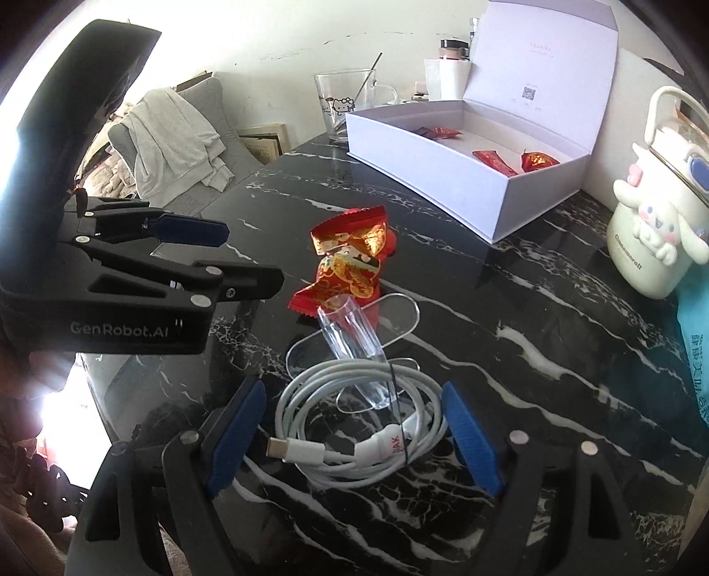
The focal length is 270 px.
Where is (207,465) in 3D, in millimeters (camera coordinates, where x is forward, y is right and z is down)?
(61, -42, 46)

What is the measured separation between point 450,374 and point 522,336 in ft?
0.177

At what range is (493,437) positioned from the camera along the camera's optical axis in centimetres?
7.1

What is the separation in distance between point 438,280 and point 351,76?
0.290 m

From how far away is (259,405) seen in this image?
10.1 centimetres

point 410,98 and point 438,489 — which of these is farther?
point 410,98

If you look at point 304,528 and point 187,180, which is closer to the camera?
point 304,528

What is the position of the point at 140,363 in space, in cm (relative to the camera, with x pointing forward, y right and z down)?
(15.6, -16.0, 4.2)

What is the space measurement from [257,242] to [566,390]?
0.822 ft

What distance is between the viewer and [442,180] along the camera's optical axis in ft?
0.656

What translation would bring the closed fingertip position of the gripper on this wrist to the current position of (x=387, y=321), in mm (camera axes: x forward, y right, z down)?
(30, 19, -28)

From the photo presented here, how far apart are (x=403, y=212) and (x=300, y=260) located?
0.097m

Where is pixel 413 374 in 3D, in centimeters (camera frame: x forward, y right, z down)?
(11.4, 2.6, 2.9)

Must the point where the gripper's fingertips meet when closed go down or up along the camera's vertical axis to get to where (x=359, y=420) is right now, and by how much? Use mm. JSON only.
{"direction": "down", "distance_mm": 20}

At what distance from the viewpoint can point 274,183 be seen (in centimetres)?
28.3

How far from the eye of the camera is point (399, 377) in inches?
4.46

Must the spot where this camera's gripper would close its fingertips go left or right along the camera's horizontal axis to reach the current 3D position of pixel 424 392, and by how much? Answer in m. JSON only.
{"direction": "right", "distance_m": 0.031}

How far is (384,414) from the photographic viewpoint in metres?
0.126

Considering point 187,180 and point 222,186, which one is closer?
point 187,180

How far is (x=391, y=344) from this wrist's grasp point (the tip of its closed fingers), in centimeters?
3.2

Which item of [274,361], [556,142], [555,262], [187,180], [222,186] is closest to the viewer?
[274,361]

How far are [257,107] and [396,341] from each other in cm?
103.3

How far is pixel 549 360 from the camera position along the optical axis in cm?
12.9

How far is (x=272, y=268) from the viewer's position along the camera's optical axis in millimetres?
137

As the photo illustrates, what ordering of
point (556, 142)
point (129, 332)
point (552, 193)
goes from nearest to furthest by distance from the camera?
point (129, 332) < point (552, 193) < point (556, 142)

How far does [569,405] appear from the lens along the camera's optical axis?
0.111 meters

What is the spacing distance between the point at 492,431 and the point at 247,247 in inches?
8.47
